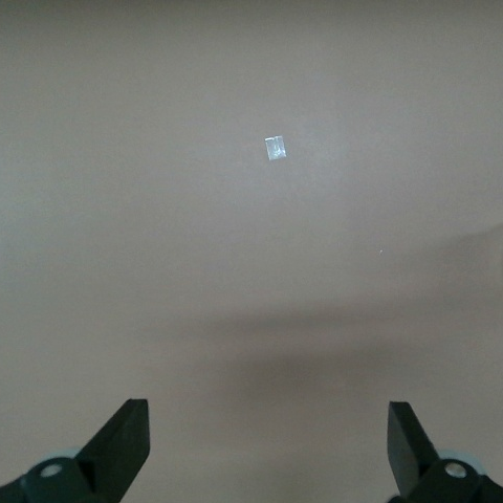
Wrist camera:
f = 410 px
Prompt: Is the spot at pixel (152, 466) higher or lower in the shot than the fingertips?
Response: lower

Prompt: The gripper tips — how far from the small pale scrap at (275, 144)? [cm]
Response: 43.5

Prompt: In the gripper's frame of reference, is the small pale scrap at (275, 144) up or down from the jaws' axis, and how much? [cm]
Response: 17.8 up

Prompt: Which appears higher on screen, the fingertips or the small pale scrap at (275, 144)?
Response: the small pale scrap at (275, 144)

